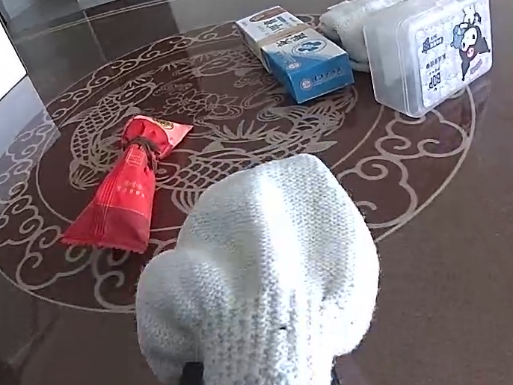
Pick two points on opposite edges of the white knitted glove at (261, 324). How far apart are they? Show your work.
True span ~ 5.4 cm
Opposite edges: (141, 273), (339, 357)
Span in pixels = sqrt((339 - 141)**2 + (357 - 273)**2) = 215 px
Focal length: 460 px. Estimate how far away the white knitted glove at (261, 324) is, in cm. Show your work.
Depth = focal length * true span / span in pixels = 460 * 5.4 / 215 = 11.6 cm
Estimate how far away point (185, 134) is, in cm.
28.8
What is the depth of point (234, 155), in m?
0.262
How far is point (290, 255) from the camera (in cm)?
11.0
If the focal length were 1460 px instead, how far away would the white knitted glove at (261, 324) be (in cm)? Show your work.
Depth = focal length * true span / span in pixels = 1460 * 5.4 / 215 = 36.7 cm
